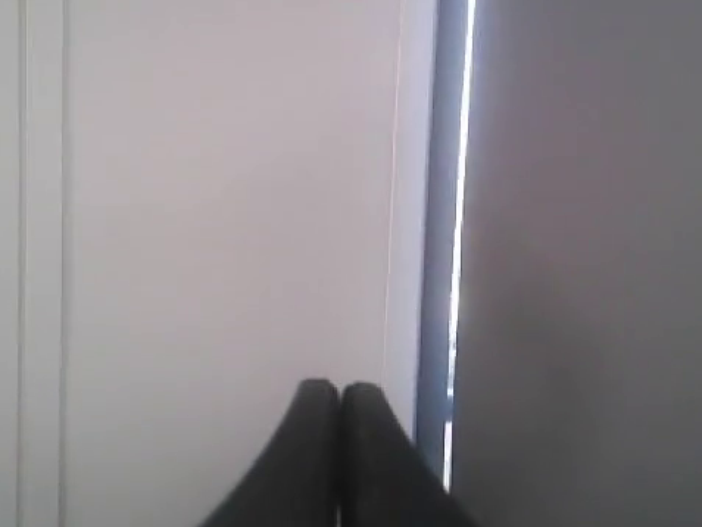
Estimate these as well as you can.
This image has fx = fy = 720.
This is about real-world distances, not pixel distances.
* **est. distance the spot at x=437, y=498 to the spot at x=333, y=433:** 22mm
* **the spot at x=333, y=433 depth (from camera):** 99mm
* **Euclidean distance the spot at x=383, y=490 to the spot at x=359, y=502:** 3mm
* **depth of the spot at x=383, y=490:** 83mm
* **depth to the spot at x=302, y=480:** 85mm
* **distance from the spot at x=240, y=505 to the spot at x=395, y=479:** 18mm
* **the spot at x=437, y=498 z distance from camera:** 81mm
